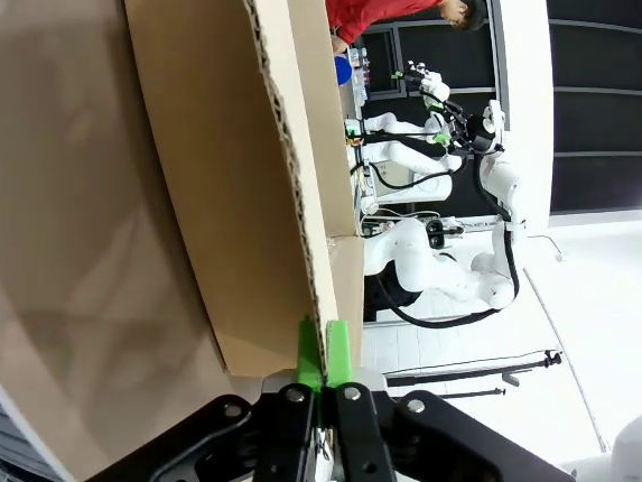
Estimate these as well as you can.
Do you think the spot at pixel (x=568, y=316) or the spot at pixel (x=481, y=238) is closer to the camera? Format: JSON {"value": "spot at pixel (x=568, y=316)"}
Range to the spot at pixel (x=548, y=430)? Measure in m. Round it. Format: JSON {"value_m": 2.5}
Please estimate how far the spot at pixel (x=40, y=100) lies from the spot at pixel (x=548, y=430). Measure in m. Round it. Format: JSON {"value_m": 3.4}
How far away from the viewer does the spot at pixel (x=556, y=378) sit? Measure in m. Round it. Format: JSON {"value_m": 2.9}
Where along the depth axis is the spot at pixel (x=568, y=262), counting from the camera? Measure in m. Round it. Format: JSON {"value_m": 4.2}
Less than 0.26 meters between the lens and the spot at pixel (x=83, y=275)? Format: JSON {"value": true}
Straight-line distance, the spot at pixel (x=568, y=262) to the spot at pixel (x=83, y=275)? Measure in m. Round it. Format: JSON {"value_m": 5.0}
